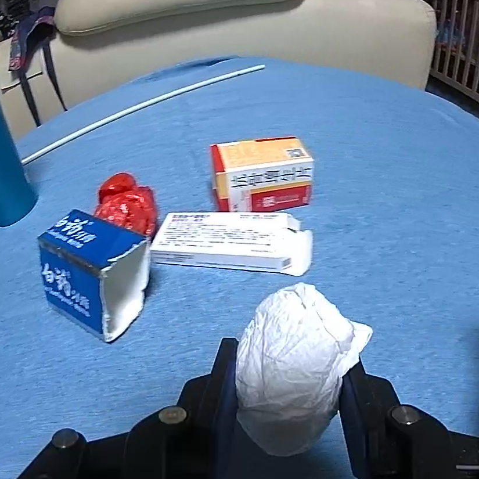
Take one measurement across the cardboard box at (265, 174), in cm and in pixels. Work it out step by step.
Actual span: about 8.3 cm
Opposite edges: (213, 179), (312, 171)
Span in the image = sqrt((312 - 213)^2 + (179 - 171)^2) = 99 px
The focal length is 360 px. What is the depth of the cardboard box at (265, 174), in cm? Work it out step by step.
Distance = focal length * actual span / span in the image = 360 * 8.3 / 99 = 30.2 cm
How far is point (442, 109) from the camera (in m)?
0.509
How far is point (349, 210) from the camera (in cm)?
31.6
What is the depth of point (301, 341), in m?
0.099
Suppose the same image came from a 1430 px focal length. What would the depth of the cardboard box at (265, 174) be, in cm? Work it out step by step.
Distance = focal length * actual span / span in the image = 1430 * 8.3 / 99 = 119.9 cm
